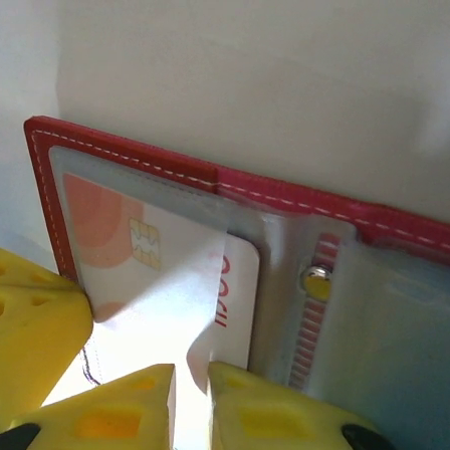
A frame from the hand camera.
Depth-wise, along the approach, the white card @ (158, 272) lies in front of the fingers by 6 mm.
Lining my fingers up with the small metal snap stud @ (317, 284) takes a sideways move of 21 mm to the right.
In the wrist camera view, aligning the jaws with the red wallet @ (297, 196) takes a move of 17 mm to the right and 50 mm up.
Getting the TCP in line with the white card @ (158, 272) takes 7 mm to the left and 26 mm up.
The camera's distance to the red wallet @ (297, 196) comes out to 64 mm.
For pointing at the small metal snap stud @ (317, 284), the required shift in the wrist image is up.
